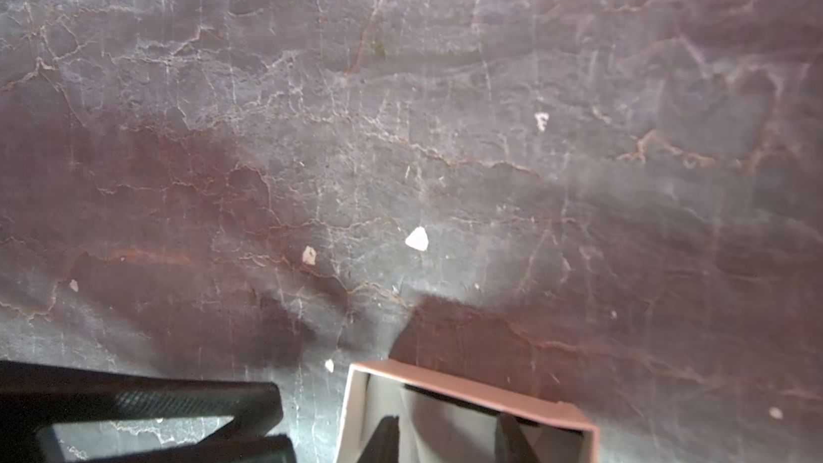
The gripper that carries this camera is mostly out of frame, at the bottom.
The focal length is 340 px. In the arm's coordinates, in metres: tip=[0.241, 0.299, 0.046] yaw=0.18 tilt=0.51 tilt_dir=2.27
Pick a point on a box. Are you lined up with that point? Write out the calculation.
Box: pixel (446, 408)
Where the gripper would land: (453, 419)
Gap right in the picture ≈ -0.002 m
Gap up in the picture ≈ 0.002 m
Picture right, in the arm's axes = (cos(yaw), sin(yaw)) = (cos(0.18), sin(0.18)) = (0.984, 0.179)
Picture up, in the arm's axes = (-sin(yaw), cos(yaw)) = (-0.179, 0.984)
Move = gap right × picture right + gap up × picture up = -0.002 × (0.984, 0.179) + 0.002 × (-0.179, 0.984) = (-0.002, 0.002) m
New position = tip + move = (0.241, 0.299) + (-0.002, 0.002) = (0.239, 0.301) m
Distance to move = √((-0.002)² + 0.002²) = 0.003 m
Lined up (within 0.02 m)? 0.003 < 0.02, so yes
